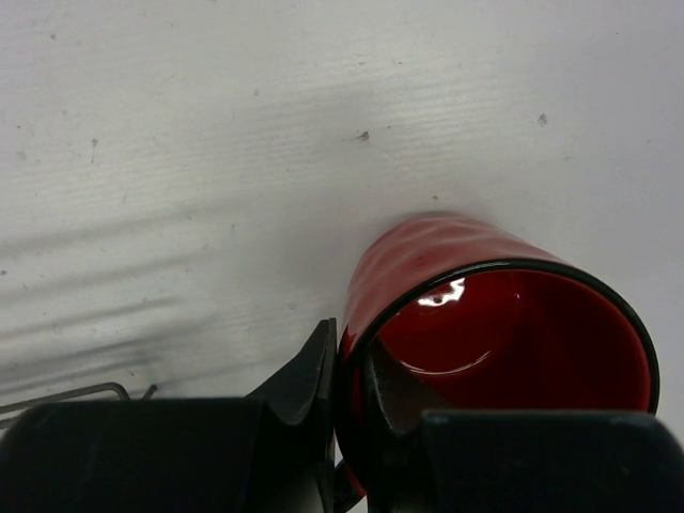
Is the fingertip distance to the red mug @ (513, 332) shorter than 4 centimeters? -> Nope
